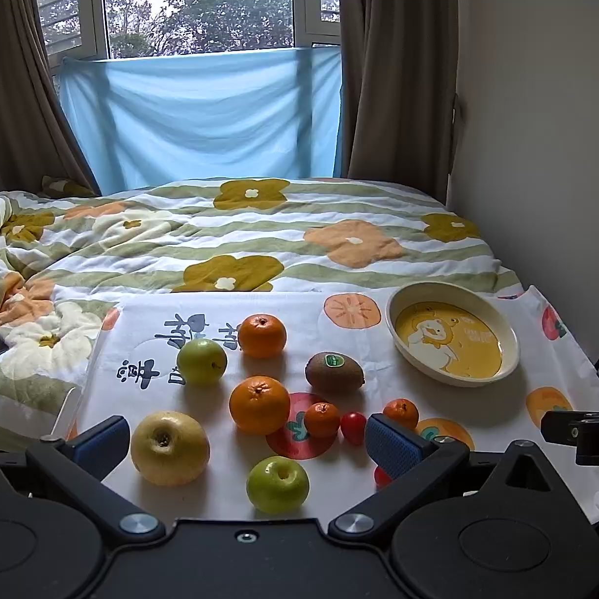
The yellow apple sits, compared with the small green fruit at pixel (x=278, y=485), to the left in the photo.
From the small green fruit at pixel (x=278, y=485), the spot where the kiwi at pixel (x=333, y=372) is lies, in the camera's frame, 6.6 centimetres right, 7.9 centimetres up and 10.5 centimetres forward.
